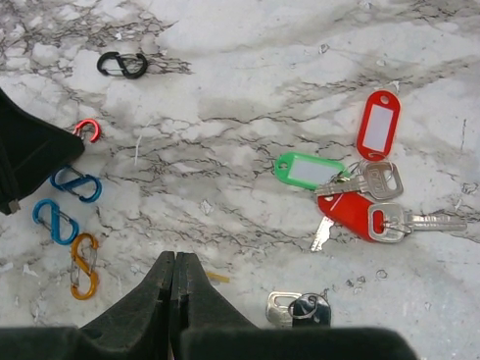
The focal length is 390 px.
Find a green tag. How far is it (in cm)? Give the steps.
Pixel: (309, 169)
Edge pixels: (275, 165), (332, 177)
Span in the image = √((332 - 275)² + (177 - 165)²) = 58 px
Real span ≈ 3.9 cm
Distance from the camera = focal length × real span / span in the image = 390 × 3.9 / 58 = 26.2 cm
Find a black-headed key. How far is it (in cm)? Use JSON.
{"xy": [301, 308], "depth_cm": 23.5}
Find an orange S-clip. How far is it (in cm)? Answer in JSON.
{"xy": [83, 266], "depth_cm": 29.2}
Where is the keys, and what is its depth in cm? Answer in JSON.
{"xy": [369, 182], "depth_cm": 24.0}
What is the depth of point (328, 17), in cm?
28.6
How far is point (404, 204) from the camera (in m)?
0.234
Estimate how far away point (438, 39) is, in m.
0.254
